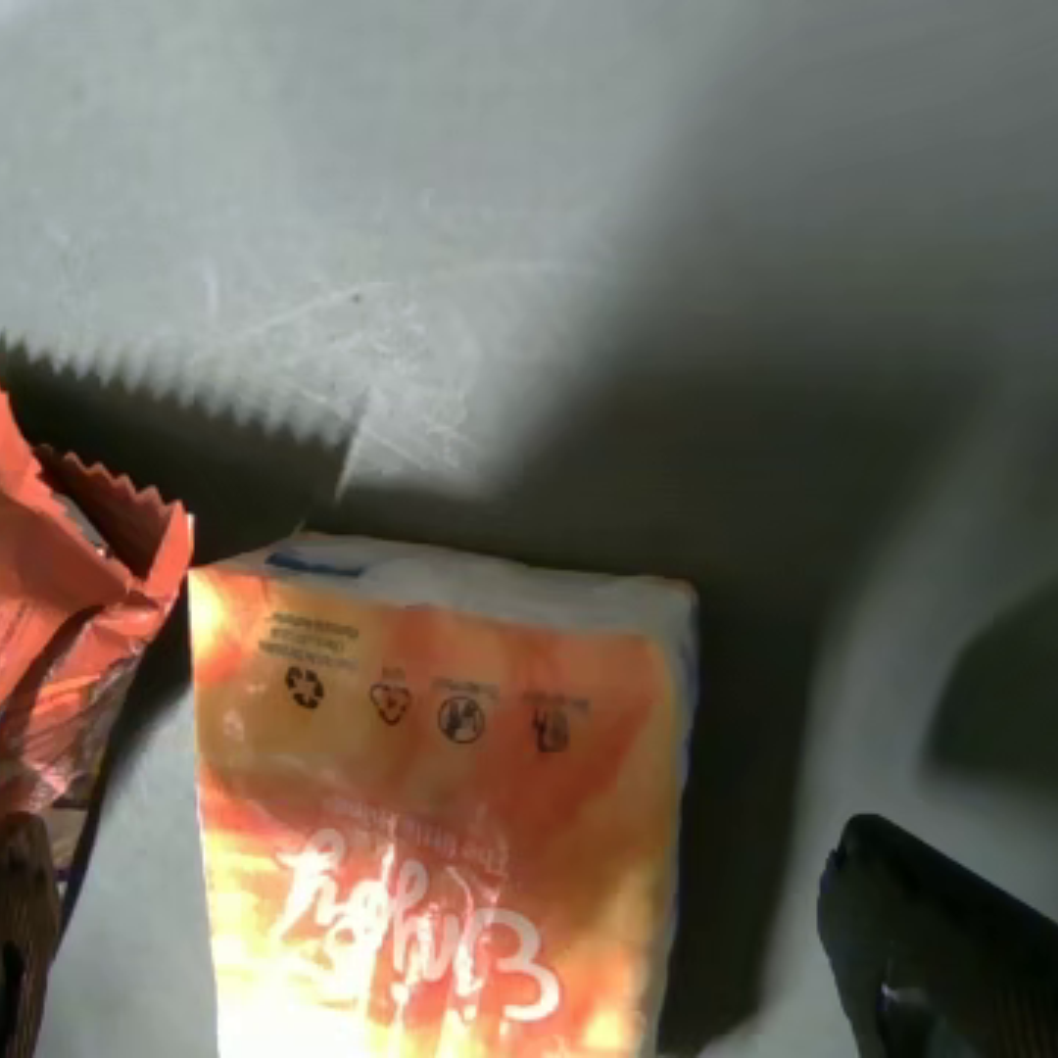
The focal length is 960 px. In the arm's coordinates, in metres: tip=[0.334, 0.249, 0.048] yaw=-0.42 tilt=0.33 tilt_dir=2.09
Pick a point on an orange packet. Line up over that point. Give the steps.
Orange packet: at (445, 692)
Spot straight below the gripper: (430, 862)
Gap right in the image ≈ 0.001 m
Gap up in the image ≈ 0.018 m
Image right, in the arm's axes = (cos(yaw), sin(yaw)) = (cos(-0.42), sin(-0.42)) = (0.913, -0.408)
Image up, in the arm's axes = (-sin(yaw), cos(yaw)) = (0.408, 0.913)
Move = gap right * image right + gap up * image up = 0.001 * (0.913, -0.408) + 0.018 * (0.408, 0.913) = (0.008, 0.016) m
New position = tip + move = (0.334, 0.249) + (0.008, 0.016) = (0.342, 0.265) m
Length of the move = sqrt(0.008^2 + 0.016^2) = 0.018 m
Lined up to begin with (within 0.02 m)? 0.018 < 0.02, so yes
